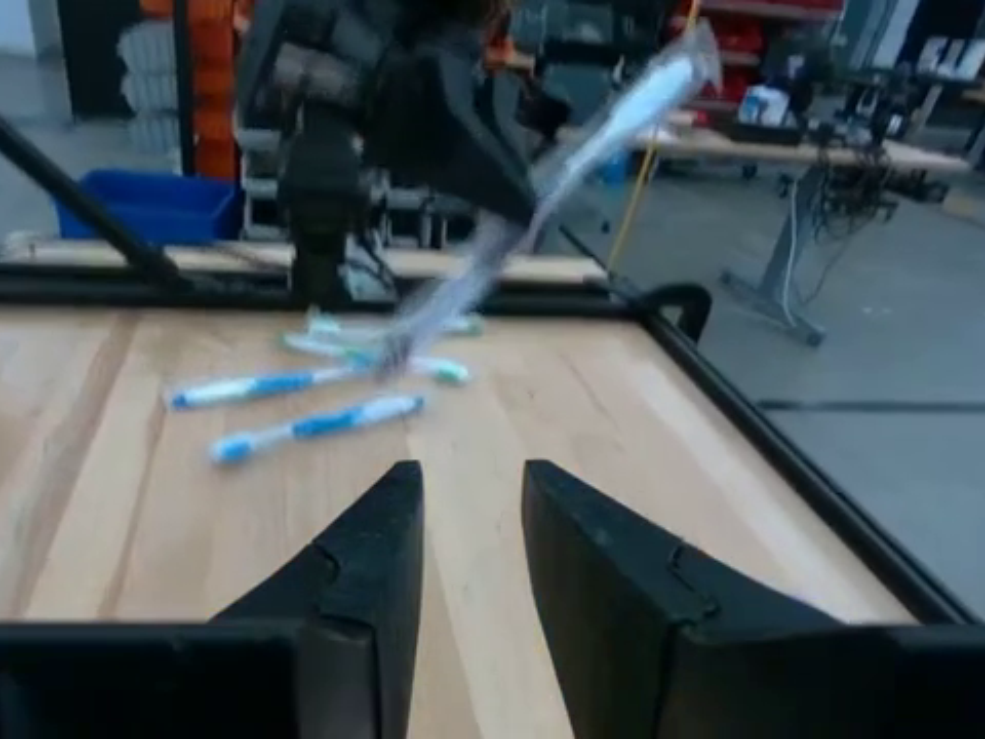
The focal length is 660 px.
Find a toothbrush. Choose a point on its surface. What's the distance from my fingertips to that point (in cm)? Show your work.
Where the fingertips would meet: pixel (469, 484), depth ≈ 10.9 cm
Toothbrush: pixel (386, 409), depth ≈ 55.2 cm
Forward = object depth - fingertip depth = 55.2 - 10.9 = 44.3 cm
Right of the fingertips ≈ -2.6 cm
Down from the fingertips ≈ 1.3 cm
Distance = √(forward² + right² + down²) = √(44.3² + (-2.6)² + 1.3²) = 44.4 cm
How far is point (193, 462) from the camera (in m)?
0.475
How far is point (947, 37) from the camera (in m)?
4.366
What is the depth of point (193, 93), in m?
2.375
